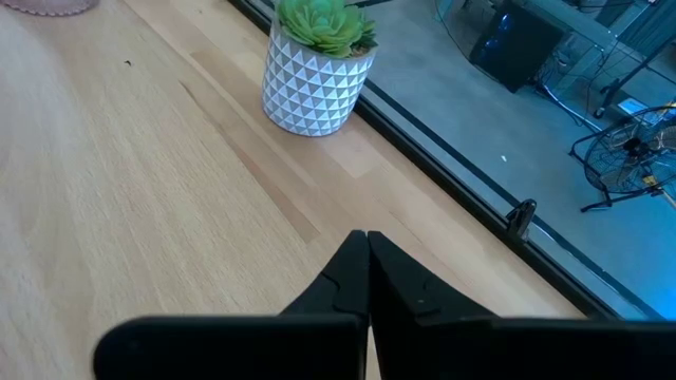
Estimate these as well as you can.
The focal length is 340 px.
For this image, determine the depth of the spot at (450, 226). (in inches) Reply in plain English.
From where the picture was taken, the spot at (450, 226) is about 17.8 inches away.

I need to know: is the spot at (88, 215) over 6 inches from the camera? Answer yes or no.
yes

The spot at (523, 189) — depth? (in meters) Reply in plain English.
The z-distance from the camera to the spot at (523, 189) is 1.947 meters.

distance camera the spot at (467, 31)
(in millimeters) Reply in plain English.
In camera coordinates, the spot at (467, 31) has a depth of 2837 millimeters.

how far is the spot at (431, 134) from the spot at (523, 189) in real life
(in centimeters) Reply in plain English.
The distance from the spot at (523, 189) to the spot at (431, 134) is 60.6 centimeters.

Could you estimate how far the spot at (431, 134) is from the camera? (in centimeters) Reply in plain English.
The estimated depth of the spot at (431, 134) from the camera is 204.7 centimeters.

